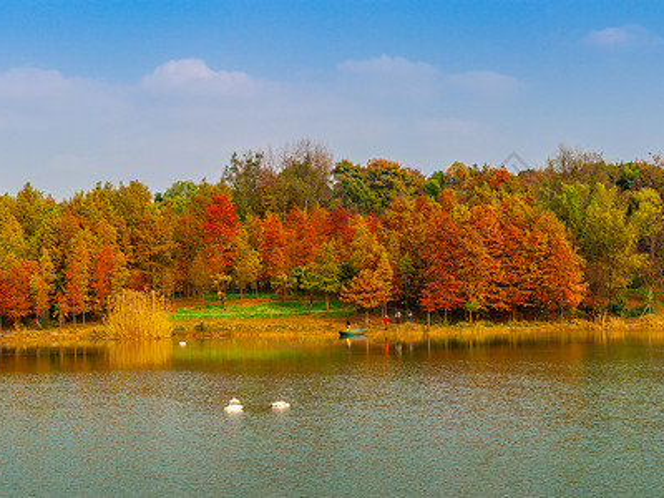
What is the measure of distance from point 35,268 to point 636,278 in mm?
45290

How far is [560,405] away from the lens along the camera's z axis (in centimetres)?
3177

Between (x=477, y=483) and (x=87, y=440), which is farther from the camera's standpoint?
(x=87, y=440)

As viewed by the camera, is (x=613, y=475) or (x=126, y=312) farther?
(x=126, y=312)

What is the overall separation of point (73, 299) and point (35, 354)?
15.7 m

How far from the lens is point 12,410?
112ft

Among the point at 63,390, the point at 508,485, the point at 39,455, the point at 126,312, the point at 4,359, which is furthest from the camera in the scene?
the point at 126,312

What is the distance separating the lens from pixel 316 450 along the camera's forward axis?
25.6 m

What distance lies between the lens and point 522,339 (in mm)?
61663

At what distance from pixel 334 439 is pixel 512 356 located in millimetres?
24390

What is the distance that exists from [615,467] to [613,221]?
170ft

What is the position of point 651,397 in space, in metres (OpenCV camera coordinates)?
(10.85, 5.07, 32.72)

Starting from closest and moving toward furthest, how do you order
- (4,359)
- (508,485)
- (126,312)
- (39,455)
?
(508,485) < (39,455) < (4,359) < (126,312)

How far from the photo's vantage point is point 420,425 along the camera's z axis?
28.7m

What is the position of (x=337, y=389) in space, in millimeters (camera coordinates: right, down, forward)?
(250, 5248, 37302)

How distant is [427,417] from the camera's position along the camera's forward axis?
3016 centimetres

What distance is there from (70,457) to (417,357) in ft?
86.4

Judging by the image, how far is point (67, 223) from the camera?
81.8 metres

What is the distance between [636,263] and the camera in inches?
2767

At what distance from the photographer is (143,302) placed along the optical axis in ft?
225

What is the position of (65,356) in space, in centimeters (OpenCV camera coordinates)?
(-1430, 581, 5587)

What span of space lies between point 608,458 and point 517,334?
43308mm

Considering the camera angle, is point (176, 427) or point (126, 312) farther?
point (126, 312)
